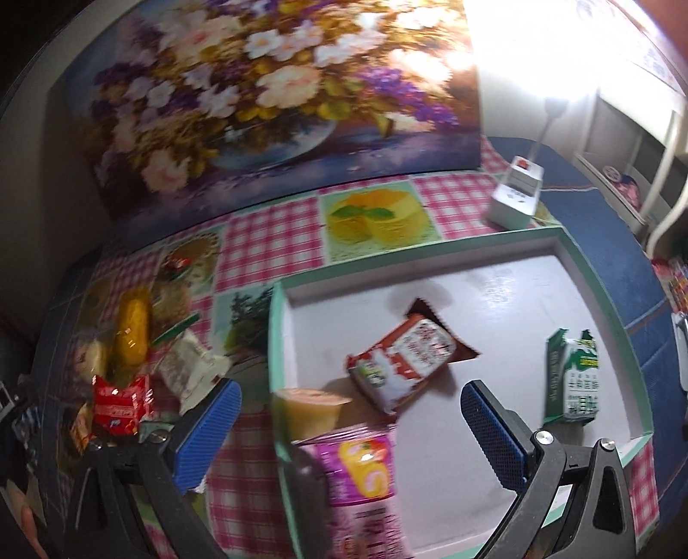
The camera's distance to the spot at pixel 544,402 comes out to 15.4 centimetres.
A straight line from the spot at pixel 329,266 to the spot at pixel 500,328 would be 15.2 centimetres long.
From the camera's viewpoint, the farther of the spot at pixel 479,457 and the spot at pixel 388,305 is the spot at pixel 388,305.
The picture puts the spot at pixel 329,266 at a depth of 21.4 centimetres.
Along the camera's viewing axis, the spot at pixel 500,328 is 19.4 centimetres out.
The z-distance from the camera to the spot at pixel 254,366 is 21.1 centimetres.
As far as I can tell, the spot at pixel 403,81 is 23.2 centimetres from the camera.
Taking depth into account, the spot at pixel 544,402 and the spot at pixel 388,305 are 15.7 centimetres apart.
